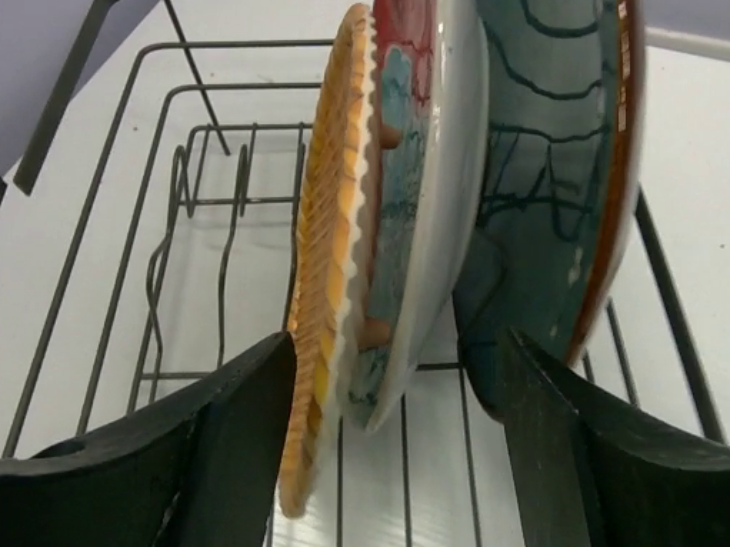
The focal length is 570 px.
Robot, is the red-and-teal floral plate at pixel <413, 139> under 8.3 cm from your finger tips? Yep.
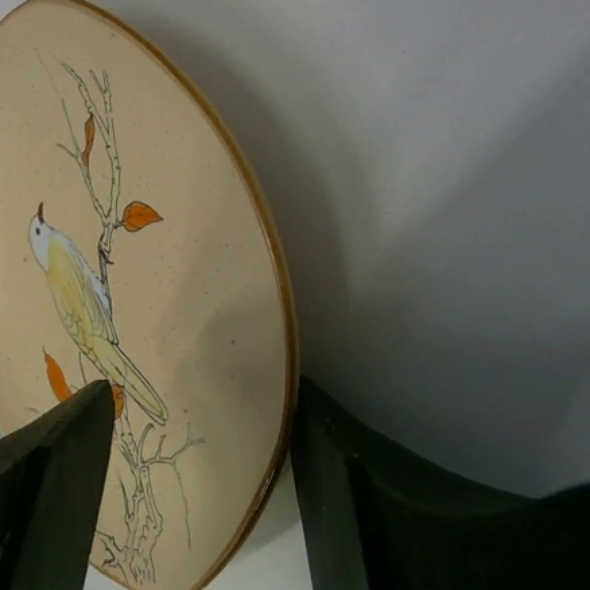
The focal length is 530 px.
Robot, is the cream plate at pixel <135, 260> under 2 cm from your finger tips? Nope.
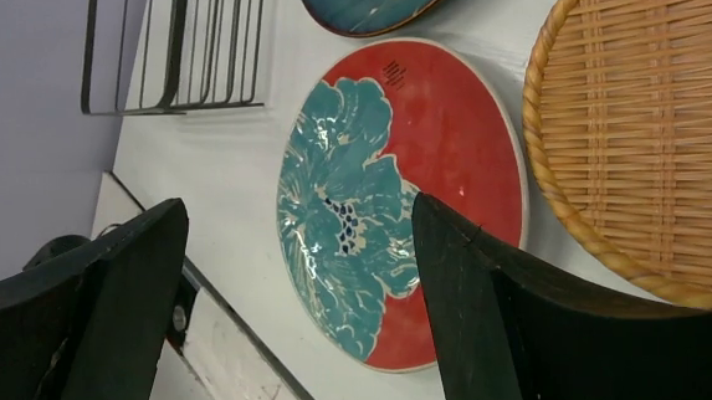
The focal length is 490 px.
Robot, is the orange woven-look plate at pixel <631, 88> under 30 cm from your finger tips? Yep.
